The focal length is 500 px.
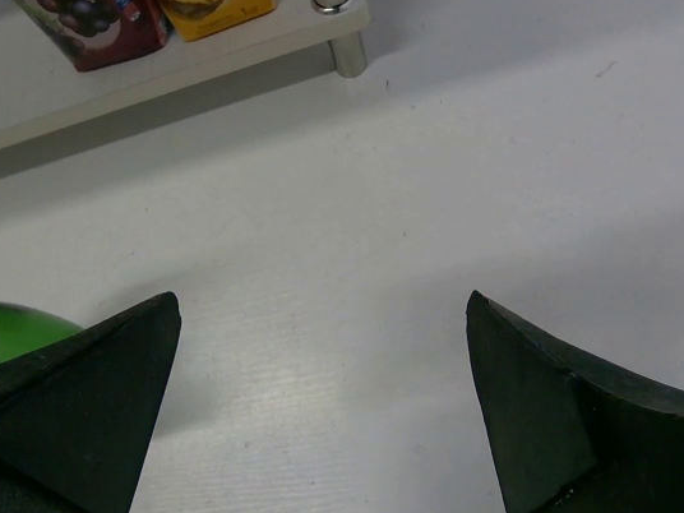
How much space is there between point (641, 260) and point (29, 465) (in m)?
0.309

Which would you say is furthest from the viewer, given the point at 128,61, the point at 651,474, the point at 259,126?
the point at 259,126

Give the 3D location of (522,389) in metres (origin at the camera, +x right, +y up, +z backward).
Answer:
(0.037, -0.027, -0.104)

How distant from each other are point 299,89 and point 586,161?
0.214 meters

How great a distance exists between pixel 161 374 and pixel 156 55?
0.280m

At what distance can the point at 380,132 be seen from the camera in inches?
14.14

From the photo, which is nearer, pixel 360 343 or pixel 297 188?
pixel 360 343

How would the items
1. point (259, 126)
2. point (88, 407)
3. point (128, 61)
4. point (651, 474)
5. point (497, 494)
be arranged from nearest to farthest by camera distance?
point (651, 474) < point (88, 407) < point (497, 494) < point (128, 61) < point (259, 126)

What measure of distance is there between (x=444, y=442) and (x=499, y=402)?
17.3 cm

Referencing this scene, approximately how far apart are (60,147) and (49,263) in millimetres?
108

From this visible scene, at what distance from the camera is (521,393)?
105 millimetres

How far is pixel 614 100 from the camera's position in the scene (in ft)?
1.084

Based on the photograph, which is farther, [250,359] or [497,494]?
[250,359]

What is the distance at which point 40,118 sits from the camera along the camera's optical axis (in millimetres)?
347

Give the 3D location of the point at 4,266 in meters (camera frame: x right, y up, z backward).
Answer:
(-0.264, -0.007, -0.387)

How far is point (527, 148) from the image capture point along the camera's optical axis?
0.331 metres

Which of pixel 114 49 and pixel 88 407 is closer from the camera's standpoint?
pixel 88 407

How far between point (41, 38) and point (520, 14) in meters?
0.365

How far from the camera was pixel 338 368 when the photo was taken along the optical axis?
0.304 meters

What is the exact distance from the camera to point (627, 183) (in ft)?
1.012

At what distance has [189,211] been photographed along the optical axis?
0.369m

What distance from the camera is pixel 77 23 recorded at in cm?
30.7

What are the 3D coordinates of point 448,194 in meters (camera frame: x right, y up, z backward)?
(0.070, 0.041, -0.331)
